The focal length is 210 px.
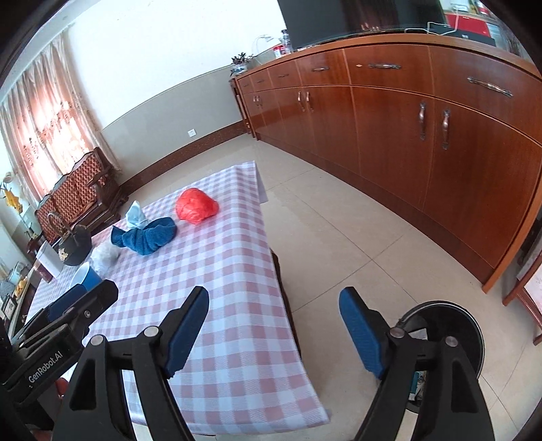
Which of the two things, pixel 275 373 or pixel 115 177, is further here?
pixel 115 177

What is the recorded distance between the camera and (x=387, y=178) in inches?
30.78

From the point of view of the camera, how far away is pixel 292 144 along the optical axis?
1457 mm

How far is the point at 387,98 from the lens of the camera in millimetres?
546

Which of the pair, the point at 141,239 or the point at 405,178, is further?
the point at 405,178

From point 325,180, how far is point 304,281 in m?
0.694

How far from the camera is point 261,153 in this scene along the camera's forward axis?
1798 millimetres

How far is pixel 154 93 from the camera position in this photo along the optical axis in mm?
1763

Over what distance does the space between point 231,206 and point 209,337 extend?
0.235m

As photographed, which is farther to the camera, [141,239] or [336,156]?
[336,156]

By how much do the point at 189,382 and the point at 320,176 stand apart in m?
1.253

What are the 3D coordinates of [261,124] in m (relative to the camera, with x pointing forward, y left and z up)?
(1.806, 0.115, 1.047)

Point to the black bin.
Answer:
[471,326]

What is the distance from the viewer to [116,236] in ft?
1.029

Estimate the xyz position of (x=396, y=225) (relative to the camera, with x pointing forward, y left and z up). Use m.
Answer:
(0.803, -0.545, 0.037)

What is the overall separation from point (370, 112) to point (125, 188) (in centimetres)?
283.5

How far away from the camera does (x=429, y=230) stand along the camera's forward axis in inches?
26.73

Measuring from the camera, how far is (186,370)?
6.70 inches

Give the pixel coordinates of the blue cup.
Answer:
[88, 276]
